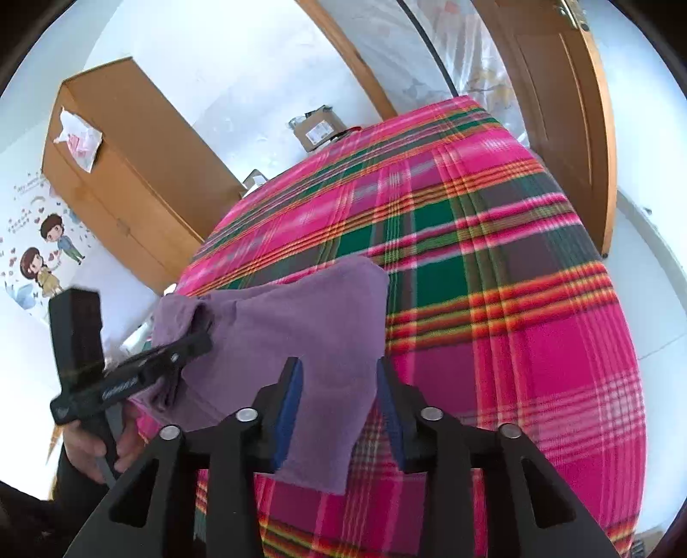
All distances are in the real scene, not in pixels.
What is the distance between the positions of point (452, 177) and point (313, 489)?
11.53 inches

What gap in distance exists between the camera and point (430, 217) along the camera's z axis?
0.218 m

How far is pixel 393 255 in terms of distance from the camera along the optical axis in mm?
216

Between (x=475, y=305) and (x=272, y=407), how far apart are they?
0.126 meters

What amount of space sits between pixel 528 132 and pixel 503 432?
1900 mm

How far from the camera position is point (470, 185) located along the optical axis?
0.708 ft

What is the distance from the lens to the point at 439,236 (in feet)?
0.652

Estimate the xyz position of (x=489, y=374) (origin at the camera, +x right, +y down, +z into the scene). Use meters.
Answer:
(0.076, 0.041, 0.117)

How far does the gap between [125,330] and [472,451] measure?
1.991m

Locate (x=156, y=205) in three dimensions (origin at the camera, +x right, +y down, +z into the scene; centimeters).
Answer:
(-91.7, -43.9, 101.2)

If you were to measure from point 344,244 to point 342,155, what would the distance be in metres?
0.330

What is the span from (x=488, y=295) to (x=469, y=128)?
0.971ft

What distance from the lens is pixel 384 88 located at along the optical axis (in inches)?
46.71

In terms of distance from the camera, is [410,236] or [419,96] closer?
[410,236]

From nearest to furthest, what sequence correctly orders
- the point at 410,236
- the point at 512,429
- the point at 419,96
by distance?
1. the point at 512,429
2. the point at 410,236
3. the point at 419,96

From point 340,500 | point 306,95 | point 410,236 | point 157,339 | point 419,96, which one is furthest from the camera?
point 419,96

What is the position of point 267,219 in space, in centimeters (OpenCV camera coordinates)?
(-14.3, -14.5, 47.8)

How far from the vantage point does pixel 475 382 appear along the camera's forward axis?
119 mm

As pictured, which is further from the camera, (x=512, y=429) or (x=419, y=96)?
(x=419, y=96)

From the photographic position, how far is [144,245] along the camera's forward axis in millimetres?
1227

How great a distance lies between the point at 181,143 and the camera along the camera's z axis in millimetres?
1127

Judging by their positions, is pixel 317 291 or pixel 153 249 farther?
pixel 153 249

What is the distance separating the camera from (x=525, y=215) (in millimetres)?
160
